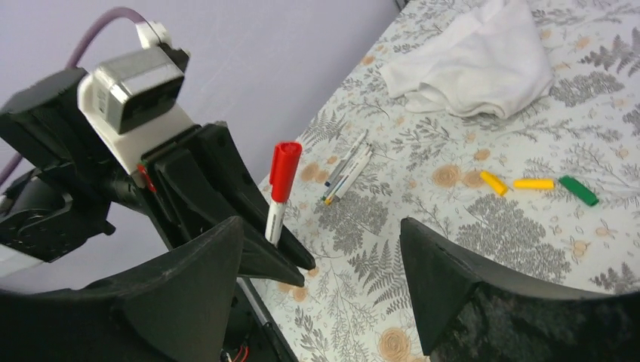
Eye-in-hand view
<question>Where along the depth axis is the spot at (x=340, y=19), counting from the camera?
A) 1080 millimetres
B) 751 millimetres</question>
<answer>B) 751 millimetres</answer>
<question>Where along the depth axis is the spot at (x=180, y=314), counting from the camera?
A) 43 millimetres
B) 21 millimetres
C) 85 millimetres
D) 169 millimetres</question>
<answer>C) 85 millimetres</answer>
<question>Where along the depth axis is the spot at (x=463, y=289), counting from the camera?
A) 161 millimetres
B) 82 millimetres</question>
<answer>B) 82 millimetres</answer>
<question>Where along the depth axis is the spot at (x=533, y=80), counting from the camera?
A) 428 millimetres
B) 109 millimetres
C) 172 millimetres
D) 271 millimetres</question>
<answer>A) 428 millimetres</answer>
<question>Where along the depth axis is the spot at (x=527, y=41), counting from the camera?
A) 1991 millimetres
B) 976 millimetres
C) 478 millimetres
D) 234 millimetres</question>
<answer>C) 478 millimetres</answer>
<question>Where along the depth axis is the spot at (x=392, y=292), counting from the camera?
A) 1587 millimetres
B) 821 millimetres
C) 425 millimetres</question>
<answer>C) 425 millimetres</answer>
